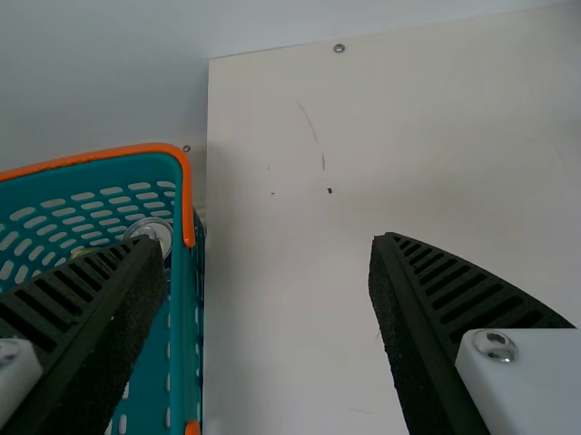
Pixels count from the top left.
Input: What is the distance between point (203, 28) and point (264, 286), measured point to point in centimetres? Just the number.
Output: 31.7
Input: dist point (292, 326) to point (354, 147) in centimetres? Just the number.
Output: 19.4
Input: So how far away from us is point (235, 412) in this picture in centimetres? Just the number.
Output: 27.8
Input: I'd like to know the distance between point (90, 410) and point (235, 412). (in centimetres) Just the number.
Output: 23.5
